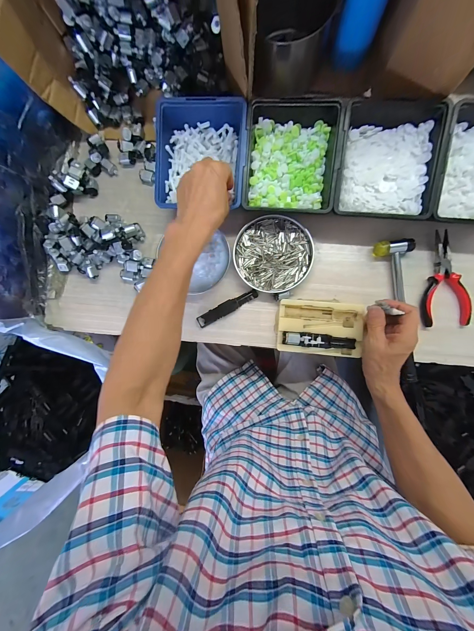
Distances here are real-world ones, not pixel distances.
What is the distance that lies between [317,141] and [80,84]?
43.5cm

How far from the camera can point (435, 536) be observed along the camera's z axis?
0.698 ft

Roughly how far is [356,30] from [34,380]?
94.2 cm

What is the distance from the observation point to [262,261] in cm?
38.8

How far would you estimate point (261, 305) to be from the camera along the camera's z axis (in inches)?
15.64

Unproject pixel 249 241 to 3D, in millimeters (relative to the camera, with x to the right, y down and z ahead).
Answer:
(21, -133, 390)

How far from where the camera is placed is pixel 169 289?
0.246 meters

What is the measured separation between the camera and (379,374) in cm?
32.6

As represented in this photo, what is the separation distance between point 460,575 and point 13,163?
756 mm

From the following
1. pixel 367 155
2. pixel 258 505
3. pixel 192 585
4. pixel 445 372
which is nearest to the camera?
pixel 192 585

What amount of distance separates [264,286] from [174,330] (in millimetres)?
190

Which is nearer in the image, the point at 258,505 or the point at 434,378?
the point at 258,505

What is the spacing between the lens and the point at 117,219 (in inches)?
16.20

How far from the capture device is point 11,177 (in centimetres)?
36.1

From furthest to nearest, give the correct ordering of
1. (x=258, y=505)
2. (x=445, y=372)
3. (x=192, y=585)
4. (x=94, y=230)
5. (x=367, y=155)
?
(x=445, y=372) → (x=94, y=230) → (x=367, y=155) → (x=258, y=505) → (x=192, y=585)

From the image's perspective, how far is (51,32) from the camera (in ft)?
1.153

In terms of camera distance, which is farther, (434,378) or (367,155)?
(434,378)

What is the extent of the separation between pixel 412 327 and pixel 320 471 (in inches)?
10.19

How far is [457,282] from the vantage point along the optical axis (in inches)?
14.21

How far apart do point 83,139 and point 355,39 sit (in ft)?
1.693

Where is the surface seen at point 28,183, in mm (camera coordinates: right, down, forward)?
(-369, -233, 386)

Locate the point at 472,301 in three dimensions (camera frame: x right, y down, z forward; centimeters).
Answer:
(38.9, -2.4, 36.0)

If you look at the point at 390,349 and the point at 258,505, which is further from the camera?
the point at 390,349
